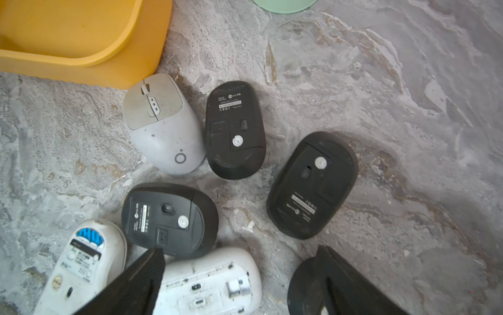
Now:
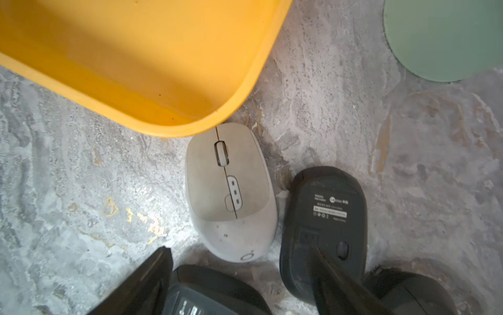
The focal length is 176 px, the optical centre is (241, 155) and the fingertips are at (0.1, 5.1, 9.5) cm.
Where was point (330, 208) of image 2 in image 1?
[229, 102]
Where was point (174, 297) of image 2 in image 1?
[128, 204]
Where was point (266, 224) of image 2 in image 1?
[185, 126]
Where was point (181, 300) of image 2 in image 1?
[134, 204]
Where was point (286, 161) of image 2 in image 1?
[204, 94]
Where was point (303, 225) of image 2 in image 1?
[214, 120]
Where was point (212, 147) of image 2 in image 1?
[139, 88]
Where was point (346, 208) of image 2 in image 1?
[240, 98]
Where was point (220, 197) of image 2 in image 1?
[143, 110]
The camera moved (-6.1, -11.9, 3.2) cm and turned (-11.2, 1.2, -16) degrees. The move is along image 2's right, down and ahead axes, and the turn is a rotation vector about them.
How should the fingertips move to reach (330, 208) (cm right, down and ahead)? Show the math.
Same point in image 1: (229, 102)
Lens distortion: small
Without the rotation = (229, 102) rotated by (11.2, -1.2, 16) degrees = (246, 60)
Disparity in y = 60 - 208 = -148 px
Pixels from centre = 60 - 155 = -95 px
Depth = (focal length * move down - pixels from centre * move ahead) / disparity = (176 * (-11.9) - (-95) * 3.2) / (-148) = (-2094.4 - (-304)) / (-148) = -1790.4 / (-148) = 12.1 cm
Right of the camera ≈ 6.2 cm
Down from the camera ≈ 3.4 cm
Offset = (right, down, depth) - fingertips = (6.2, 3.4, 12.1) - (0.1, 5.1, 9.5) = (6.1, -1.7, 2.6) cm
Would closing now pinch that exact spot? no
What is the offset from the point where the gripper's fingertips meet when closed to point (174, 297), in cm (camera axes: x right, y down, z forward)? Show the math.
Same point in image 1: (128, 204)
Lens distortion: small
Without the rotation = (128, 204) rotated by (11.2, -1.2, 16) degrees = (120, 136)
Disparity in y = 136 - 297 = -161 px
Pixels from centre = 136 - 155 = -19 px
Depth = (focal length * move down - pixels from centre * move ahead) / disparity = (176 * (-11.9) - (-19) * 3.2) / (-161) = (-2094.4 - (-60.8)) / (-161) = -2033.6 / (-161) = 12.6 cm
Right of the camera ≈ -4.8 cm
Down from the camera ≈ 9.5 cm
Offset = (right, down, depth) - fingertips = (-4.8, 9.5, 12.6) - (0.1, 5.1, 9.5) = (-4.9, 4.4, 3.1) cm
Would closing now pinch that exact spot? no
